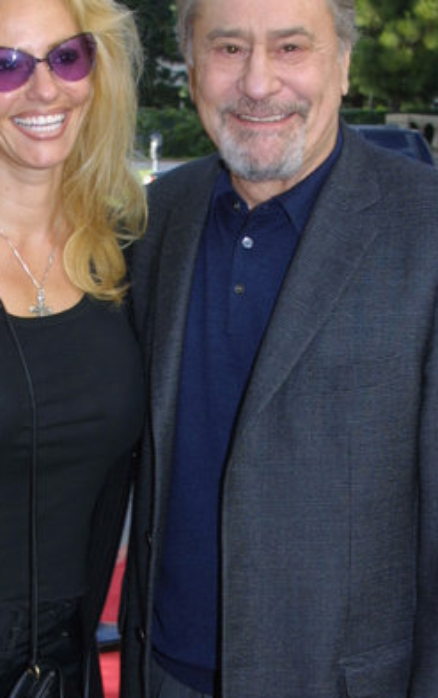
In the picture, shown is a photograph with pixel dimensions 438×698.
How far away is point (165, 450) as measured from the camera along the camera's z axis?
95.6 inches

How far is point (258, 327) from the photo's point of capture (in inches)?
94.0

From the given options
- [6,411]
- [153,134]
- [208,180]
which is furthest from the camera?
[153,134]

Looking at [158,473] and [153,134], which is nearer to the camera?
[158,473]

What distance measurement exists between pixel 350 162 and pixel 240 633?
84 cm

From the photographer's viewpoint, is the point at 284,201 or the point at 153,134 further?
the point at 153,134

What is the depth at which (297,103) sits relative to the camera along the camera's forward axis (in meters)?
2.46

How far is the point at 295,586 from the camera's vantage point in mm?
2286

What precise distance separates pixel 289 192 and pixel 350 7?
14.4 inches

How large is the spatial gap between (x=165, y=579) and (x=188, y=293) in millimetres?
527

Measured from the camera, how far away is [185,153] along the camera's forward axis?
34.9 m

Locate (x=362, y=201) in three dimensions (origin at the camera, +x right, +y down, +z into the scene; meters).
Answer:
(0.24, -0.25, 2.36)

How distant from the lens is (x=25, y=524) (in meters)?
2.35

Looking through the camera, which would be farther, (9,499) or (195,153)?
(195,153)

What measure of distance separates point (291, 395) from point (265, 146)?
46cm

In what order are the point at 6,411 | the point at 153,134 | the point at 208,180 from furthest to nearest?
the point at 153,134, the point at 208,180, the point at 6,411

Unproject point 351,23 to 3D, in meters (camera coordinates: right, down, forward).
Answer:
(0.24, -0.58, 2.54)

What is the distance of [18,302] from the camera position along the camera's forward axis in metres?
2.43

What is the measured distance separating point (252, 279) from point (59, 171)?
1.52ft

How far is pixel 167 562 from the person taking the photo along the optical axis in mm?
2500

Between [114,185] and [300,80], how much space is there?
18.5 inches

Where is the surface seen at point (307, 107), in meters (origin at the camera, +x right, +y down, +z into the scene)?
(0.15, -0.42, 2.46)

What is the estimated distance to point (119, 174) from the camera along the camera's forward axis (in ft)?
9.04
